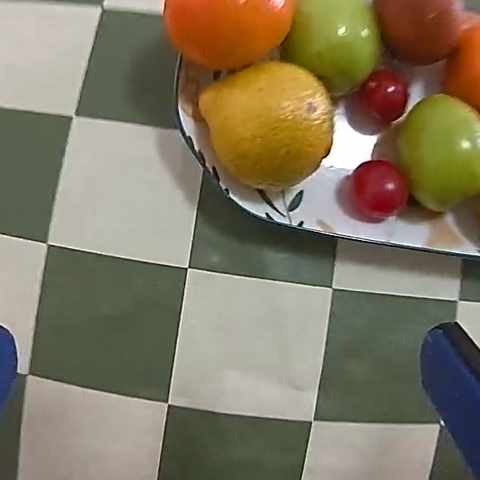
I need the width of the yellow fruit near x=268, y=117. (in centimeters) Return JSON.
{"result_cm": 6.0}
